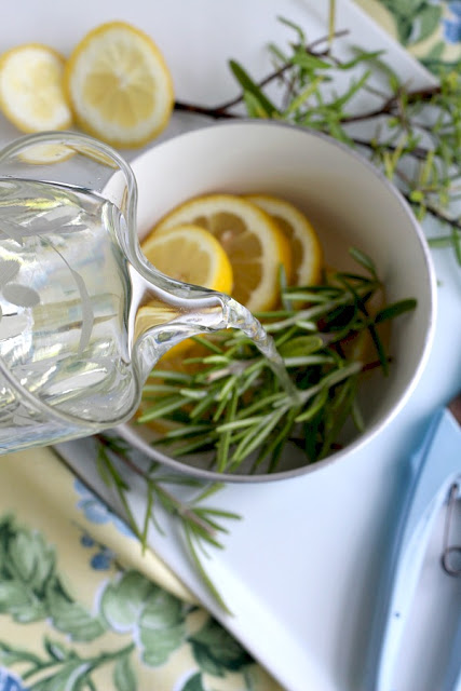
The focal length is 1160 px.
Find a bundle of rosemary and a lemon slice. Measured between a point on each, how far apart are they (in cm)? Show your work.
Bundle of rosemary: pixel (254, 394), depth ~ 51.8 cm
Lemon slice: pixel (240, 244), depth ~ 53.6 cm
Offset across the image ~ 6.9 cm
Depth offset = 53.6 - 51.8 = 1.8 cm
Straight-line distance = sqrt(offset across the image**2 + depth offset**2) = sqrt(6.9**2 + 1.8**2) = 7.1 cm
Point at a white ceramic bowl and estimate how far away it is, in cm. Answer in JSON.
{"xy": [338, 227], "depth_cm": 55.3}
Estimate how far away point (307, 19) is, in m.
0.56
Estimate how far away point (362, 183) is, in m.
0.51
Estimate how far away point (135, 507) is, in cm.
52.2
